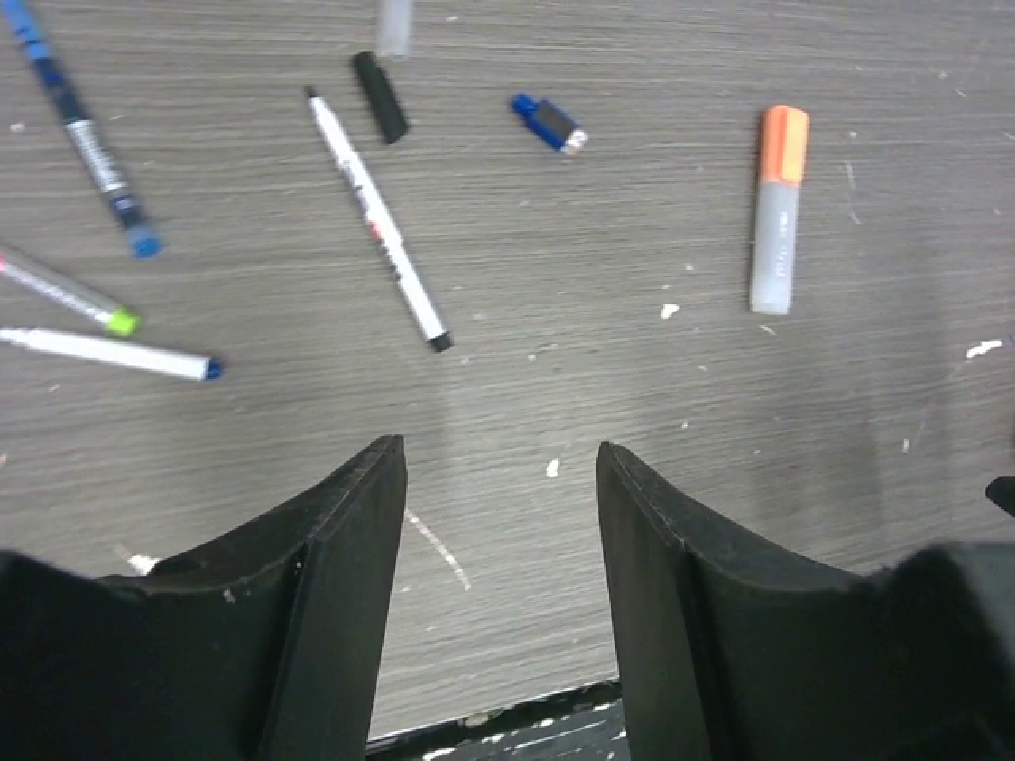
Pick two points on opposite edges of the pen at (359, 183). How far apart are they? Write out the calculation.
True span: about 13.6 cm
Opposite edges: (310, 87), (445, 350)
Span in pixels = sqrt((445 - 310)^2 + (350 - 87)^2) = 296 px
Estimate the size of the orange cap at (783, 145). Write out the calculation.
True span: about 4.2 cm
Opposite edges: (780, 181), (787, 107)
Span in pixels = sqrt((787 - 780)^2 + (181 - 107)^2) = 74 px
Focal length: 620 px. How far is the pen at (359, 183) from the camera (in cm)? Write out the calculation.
Depth = focal length * true span / span in pixels = 620 * 13.6 / 296 = 28.5 cm
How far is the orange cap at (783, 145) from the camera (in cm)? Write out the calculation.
Depth = focal length * true span / span in pixels = 620 * 4.2 / 74 = 35.2 cm
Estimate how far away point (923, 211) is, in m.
0.39
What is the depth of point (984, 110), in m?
0.41
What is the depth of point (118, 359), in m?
0.26
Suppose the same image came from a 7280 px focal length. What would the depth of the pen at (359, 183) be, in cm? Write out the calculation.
Depth = focal length * true span / span in pixels = 7280 * 13.6 / 296 = 334.5 cm
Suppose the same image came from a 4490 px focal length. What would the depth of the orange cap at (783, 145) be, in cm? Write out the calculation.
Depth = focal length * true span / span in pixels = 4490 * 4.2 / 74 = 254.8 cm
